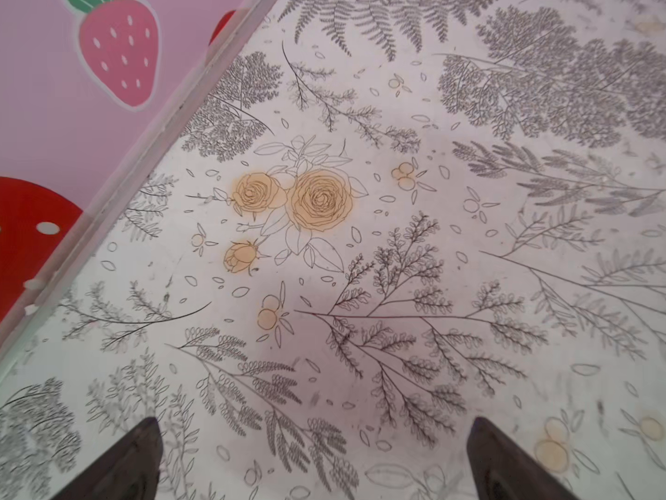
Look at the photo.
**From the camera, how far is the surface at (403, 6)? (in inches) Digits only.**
9.4

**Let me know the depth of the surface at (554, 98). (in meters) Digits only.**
0.198

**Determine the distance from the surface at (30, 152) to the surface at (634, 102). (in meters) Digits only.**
0.374

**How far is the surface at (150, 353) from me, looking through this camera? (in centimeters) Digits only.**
16.3

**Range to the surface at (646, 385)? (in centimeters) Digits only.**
14.2

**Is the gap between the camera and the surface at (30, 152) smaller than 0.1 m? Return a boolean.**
false

